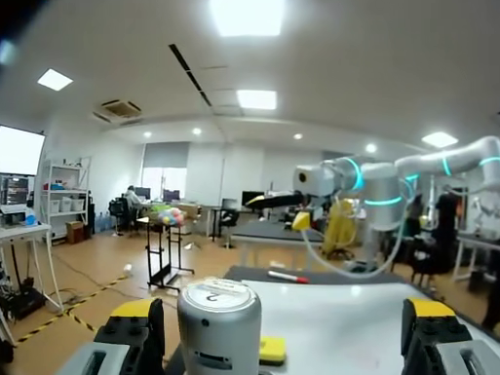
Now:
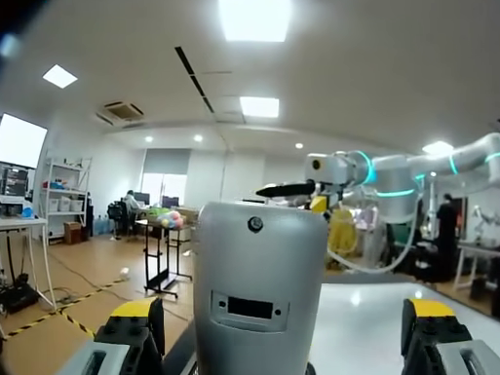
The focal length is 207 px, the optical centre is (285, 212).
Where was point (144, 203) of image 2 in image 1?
[145, 197]
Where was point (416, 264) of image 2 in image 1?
[415, 255]
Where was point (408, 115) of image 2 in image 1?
[407, 106]
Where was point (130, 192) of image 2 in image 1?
[130, 187]
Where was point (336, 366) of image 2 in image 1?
[312, 367]
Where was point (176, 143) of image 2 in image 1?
[175, 137]
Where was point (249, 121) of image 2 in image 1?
[246, 113]
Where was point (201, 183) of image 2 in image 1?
[201, 175]
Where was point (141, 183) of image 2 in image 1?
[142, 178]
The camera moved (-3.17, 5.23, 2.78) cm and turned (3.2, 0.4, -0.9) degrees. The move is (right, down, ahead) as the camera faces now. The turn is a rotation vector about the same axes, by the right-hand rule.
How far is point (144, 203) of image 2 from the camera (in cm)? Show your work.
Match in image 1: (145, 197)
Lens distortion: too large to triangulate
Depth ≈ 441.2 cm
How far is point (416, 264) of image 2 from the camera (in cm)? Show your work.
Match in image 1: (415, 255)
Lens distortion: too large to triangulate
Depth ≈ 204.0 cm
